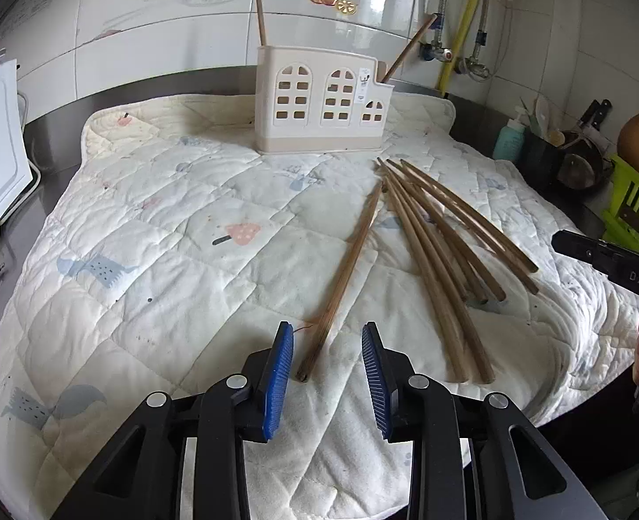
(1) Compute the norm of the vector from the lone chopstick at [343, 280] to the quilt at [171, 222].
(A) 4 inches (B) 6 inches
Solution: (B) 6 inches
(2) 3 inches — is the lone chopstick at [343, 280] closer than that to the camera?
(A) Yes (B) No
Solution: (B) No
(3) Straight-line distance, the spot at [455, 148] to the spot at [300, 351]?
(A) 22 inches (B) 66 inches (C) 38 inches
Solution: (A) 22 inches
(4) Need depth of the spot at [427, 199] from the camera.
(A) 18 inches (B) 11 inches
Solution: (B) 11 inches
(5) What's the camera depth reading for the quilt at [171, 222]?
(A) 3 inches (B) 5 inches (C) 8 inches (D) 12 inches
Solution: (C) 8 inches
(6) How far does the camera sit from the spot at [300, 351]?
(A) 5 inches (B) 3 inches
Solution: (A) 5 inches
